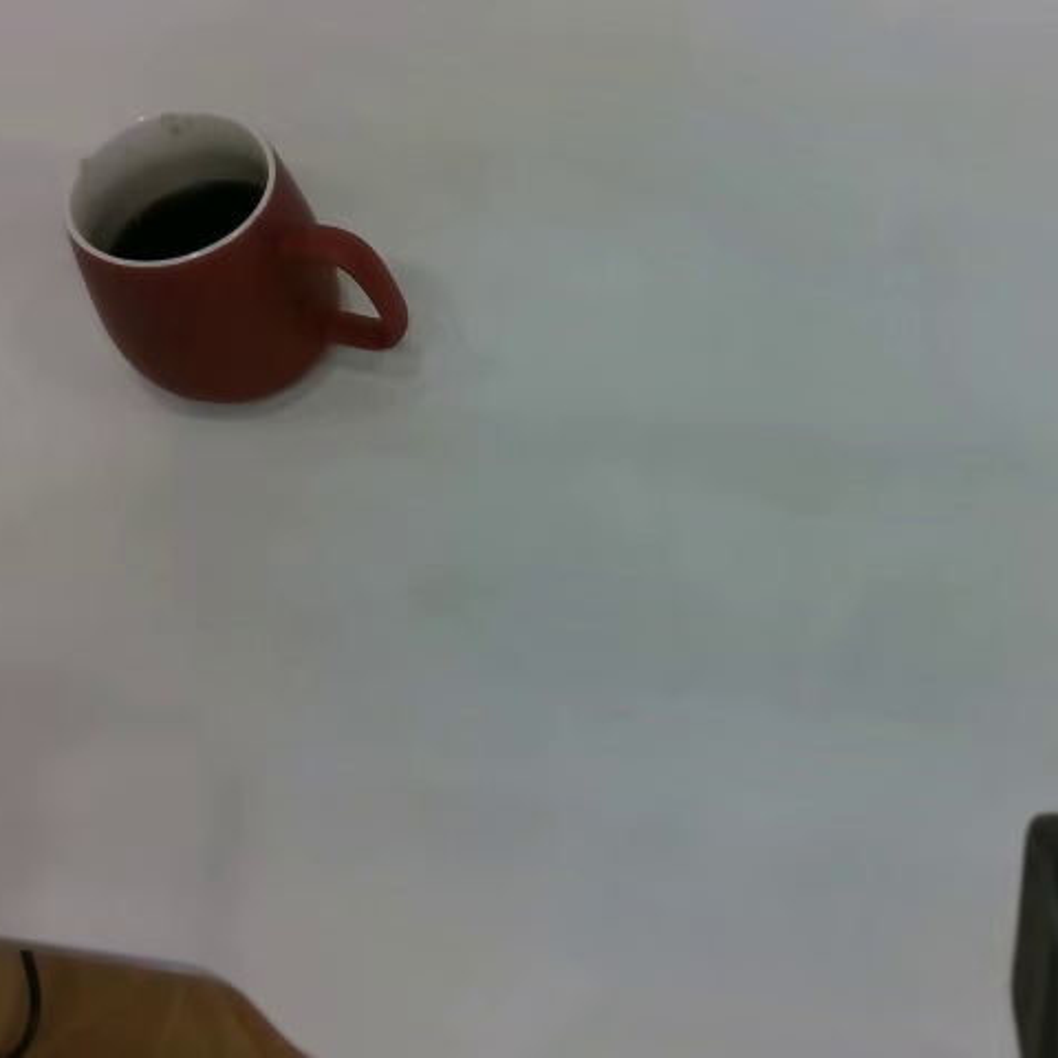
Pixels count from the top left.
how wide is the cup, more than 6 centimetres?
Answer:
yes
Camera distance of the cup? (in cm)
Answer:
52.0
